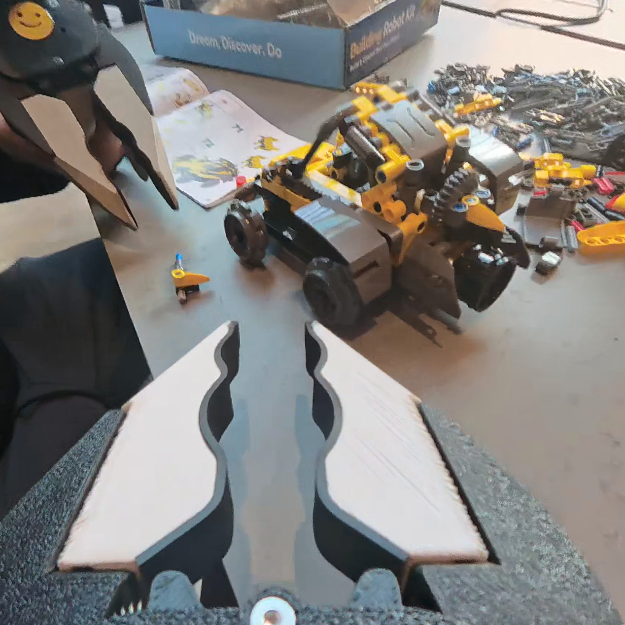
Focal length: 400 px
**Question:** Depth order question: does point (431,435) come after the small assembly located at (186,278) going away from the camera? (yes/no)
**Answer:** No

**Question:** Which one is closer to the lens, the vehicle located at (345,234) or the blue cardboard box located at (295,11), in this image?
**Answer:** The vehicle

**Question:** Depth check: is point (261,510) in front of point (5,567) from the camera's point of view? (yes/no)
**Answer:** No

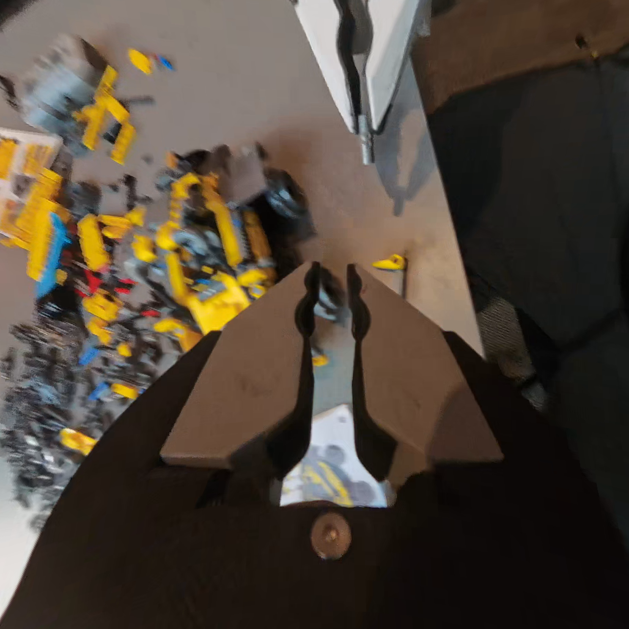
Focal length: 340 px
**Question:** Depth order question: does the pin located at (366,144) come after point (532,389) going away from the camera? (yes/no)
**Answer:** No

**Question:** Which one is closer to the lens, point (303,414) or point (341,50), in this image?
**Answer:** Point (303,414)

**Question:** Depth check: is point (580,190) in front of point (456,90) from the camera's point of view? (yes/no)
**Answer:** Yes

